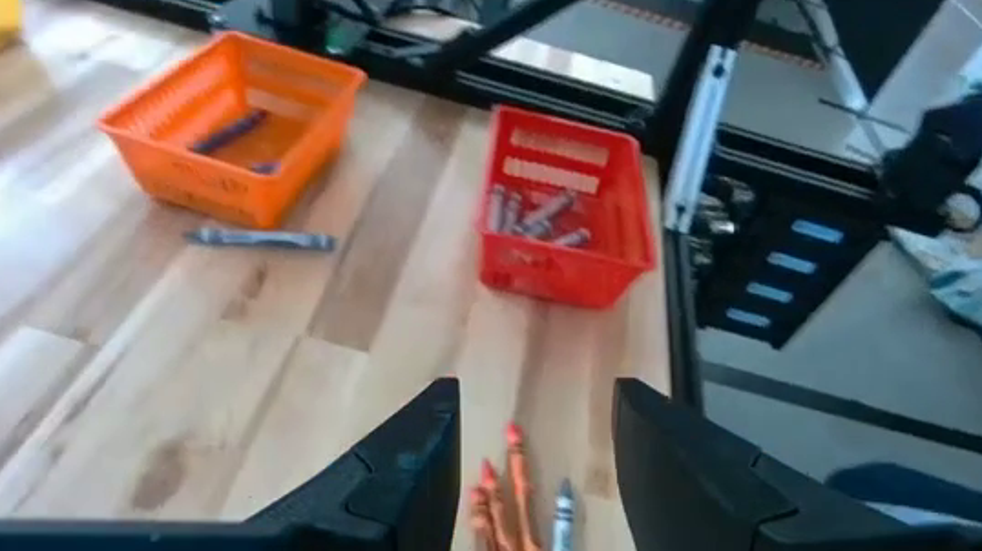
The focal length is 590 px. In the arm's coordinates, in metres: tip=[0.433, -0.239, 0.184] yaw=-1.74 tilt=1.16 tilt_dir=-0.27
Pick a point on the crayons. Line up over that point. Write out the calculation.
Crayons: at (526, 513)
Where the gripper would land: below the picture
Offset right in the picture ≈ 0.048 m
Offset up in the picture ≈ 0.071 m
Picture right, in the arm's axes = (cos(yaw), sin(yaw)) = (cos(-1.74), sin(-1.74)) = (-0.168, -0.986)
Picture up, in the arm's axes = (-sin(yaw), cos(yaw)) = (0.986, -0.168)
Move = offset right × picture right + offset up × picture up = 0.048 × (-0.168, -0.986) + 0.071 × (0.986, -0.168) = (0.062, -0.059) m
Goal = tip + move = (0.433, -0.239) + (0.062, -0.059) = (0.495, -0.298) m
Length of the move = √(0.062² + (-0.059)²) = 0.086 m
Lined up before the move (within 0.02 m)? 0.086 ≥ 0.02, so no
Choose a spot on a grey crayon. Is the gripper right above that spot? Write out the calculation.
Grey crayon: at (258, 241)
Where the gripper would land: below the picture
Offset right in the picture ≈ -0.124 m
Offset up in the picture ≈ 0.232 m
Picture right, in the arm's axes = (cos(yaw), sin(yaw)) = (cos(-1.74), sin(-1.74)) = (-0.168, -0.986)
Picture up, in the arm's axes = (-sin(yaw), cos(yaw)) = (0.986, -0.168)
Move = offset right × picture right + offset up × picture up = -0.124 × (-0.168, -0.986) + 0.232 × (0.986, -0.168) = (0.250, 0.083) m
Goal = tip + move = (0.433, -0.239) + (0.250, 0.083) = (0.683, -0.156) m
Length of the move = √(0.250² + 0.083²) = 0.263 m
Lined up (within 0.02 m)? 0.263 ≥ 0.02, so no
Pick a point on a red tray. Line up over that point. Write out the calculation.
Red tray: at (563, 210)
Where the gripper would land: below the picture
Offset right in the picture ≈ 0.084 m
Offset up in the picture ≈ 0.320 m
Picture right, in the arm's axes = (cos(yaw), sin(yaw)) = (cos(-1.74), sin(-1.74)) = (-0.168, -0.986)
Picture up, in the arm's axes = (-sin(yaw), cos(yaw)) = (0.986, -0.168)
Move = offset right × picture right + offset up × picture up = 0.084 × (-0.168, -0.986) + 0.320 × (0.986, -0.168) = (0.301, -0.137) m
Goal = tip + move = (0.433, -0.239) + (0.301, -0.137) = (0.734, -0.376) m
Length of the move = √(0.301² + (-0.137)²) = 0.331 m
Lined up before the move (within 0.02 m)? 0.331 ≥ 0.02, so no
